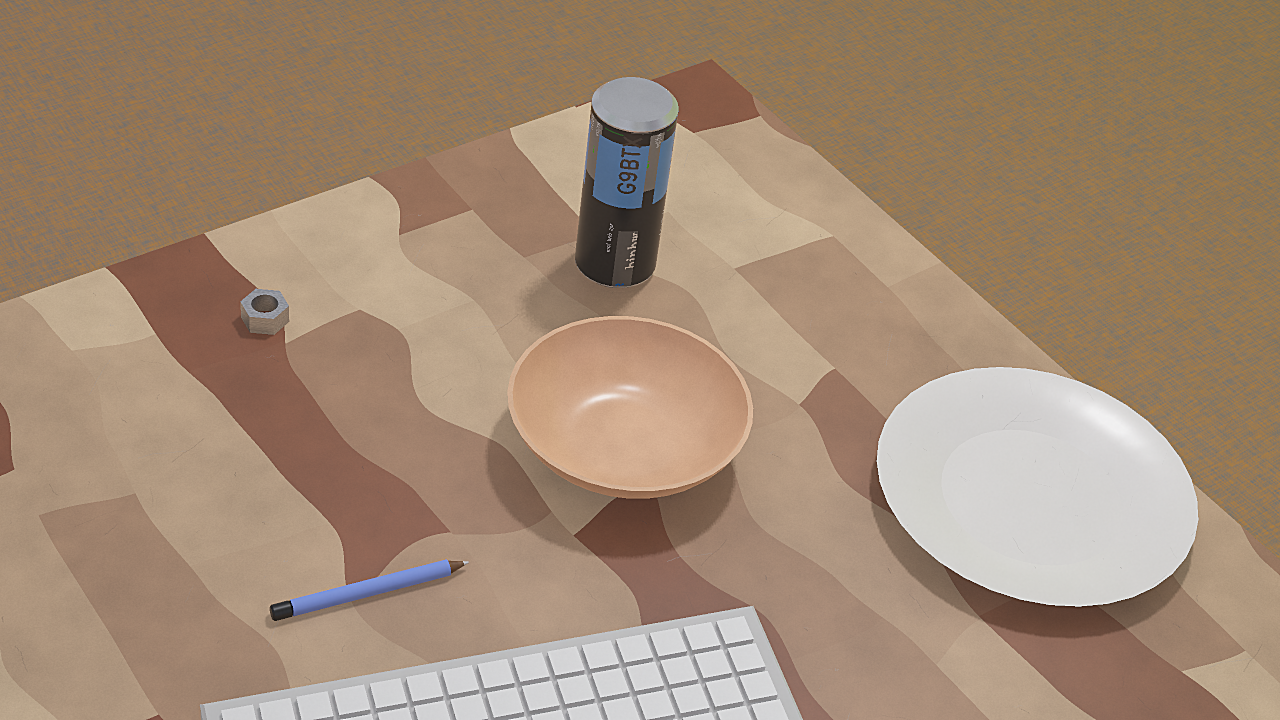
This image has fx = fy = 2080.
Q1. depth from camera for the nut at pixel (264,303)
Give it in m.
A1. 1.28 m

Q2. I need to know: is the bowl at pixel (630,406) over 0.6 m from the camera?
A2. Yes

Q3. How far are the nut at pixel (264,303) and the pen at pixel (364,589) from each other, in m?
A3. 0.24 m

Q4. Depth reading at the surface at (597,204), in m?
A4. 1.29 m

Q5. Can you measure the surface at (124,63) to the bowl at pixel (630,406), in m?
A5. 1.85 m

